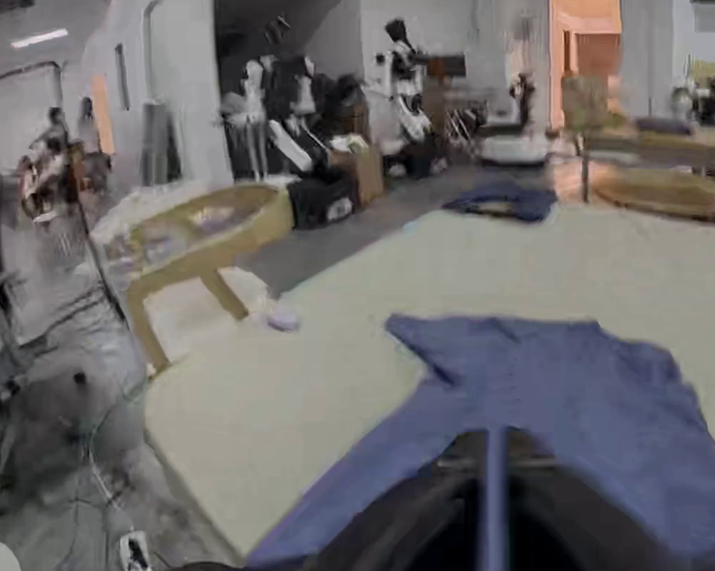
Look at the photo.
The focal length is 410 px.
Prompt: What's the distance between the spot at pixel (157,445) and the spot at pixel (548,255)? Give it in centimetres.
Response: 76.4 centimetres

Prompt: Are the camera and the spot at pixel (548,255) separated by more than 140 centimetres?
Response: no

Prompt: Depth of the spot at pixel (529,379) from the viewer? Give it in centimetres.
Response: 47.4 centimetres

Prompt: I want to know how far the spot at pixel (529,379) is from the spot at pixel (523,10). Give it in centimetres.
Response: 653.4 centimetres

